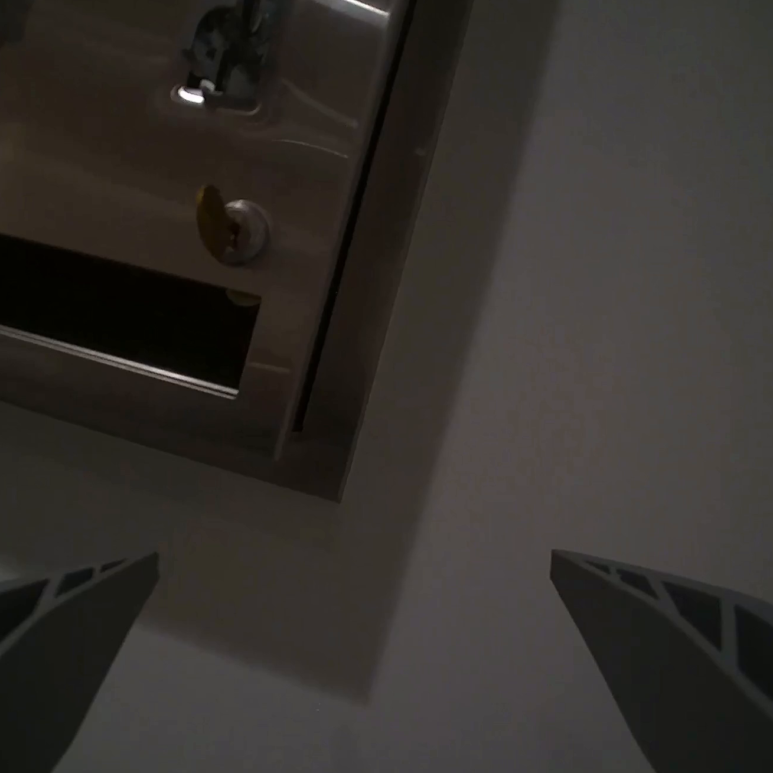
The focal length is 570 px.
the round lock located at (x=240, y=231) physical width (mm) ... 27
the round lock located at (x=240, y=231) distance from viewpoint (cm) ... 19.9
